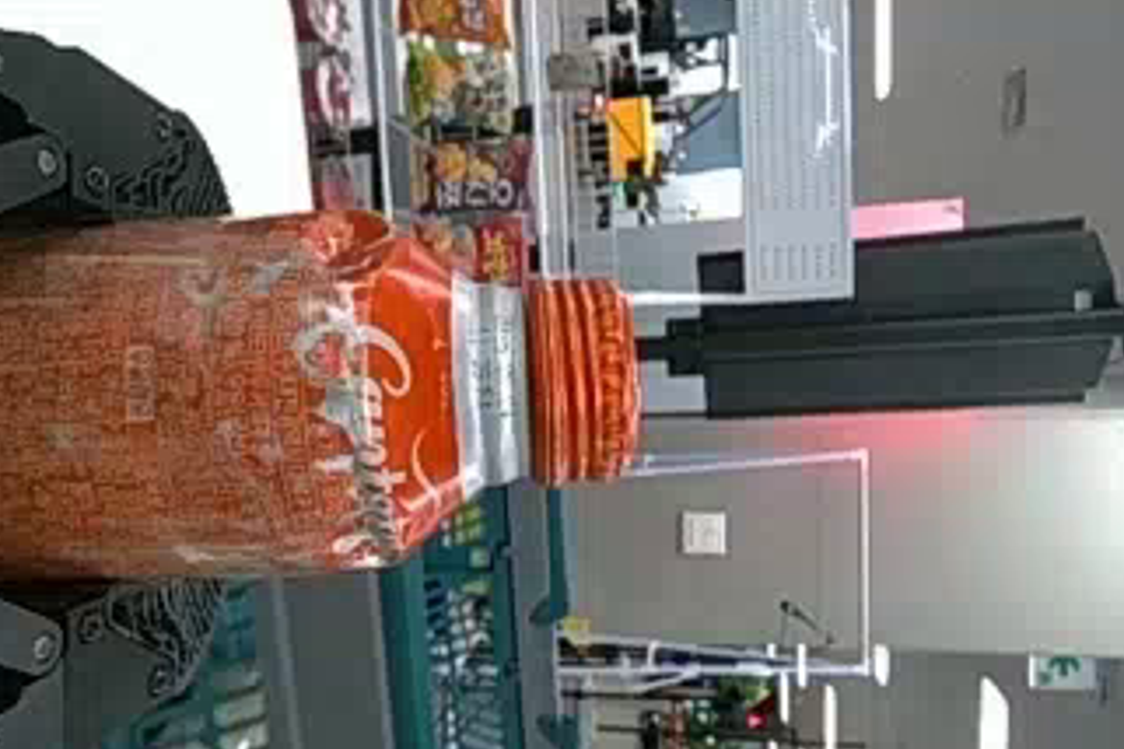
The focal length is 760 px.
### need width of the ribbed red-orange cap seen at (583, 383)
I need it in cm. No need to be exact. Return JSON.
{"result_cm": 2}

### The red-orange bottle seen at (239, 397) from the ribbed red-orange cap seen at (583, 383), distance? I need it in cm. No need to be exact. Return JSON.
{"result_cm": 6}

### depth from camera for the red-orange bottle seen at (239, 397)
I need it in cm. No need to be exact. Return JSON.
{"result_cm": 11}

